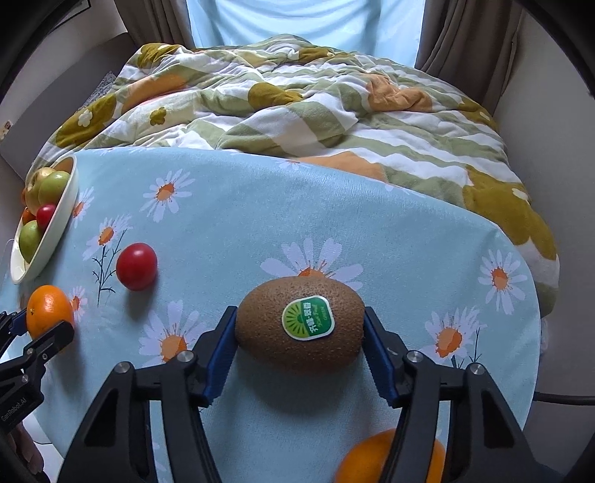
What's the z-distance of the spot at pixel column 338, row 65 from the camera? Roughly 23.5 in from the viewpoint.
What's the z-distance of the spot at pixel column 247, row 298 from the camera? Roughly 4.3 in from the viewpoint.
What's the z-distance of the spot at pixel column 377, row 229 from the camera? Roughly 5.9 in from the viewpoint.
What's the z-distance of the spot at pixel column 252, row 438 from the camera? Roughly 3.9 in from the viewpoint.
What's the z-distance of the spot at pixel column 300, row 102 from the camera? Roughly 15.6 in from the viewpoint.
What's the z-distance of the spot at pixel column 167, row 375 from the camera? Roughly 2.4 in from the viewpoint.
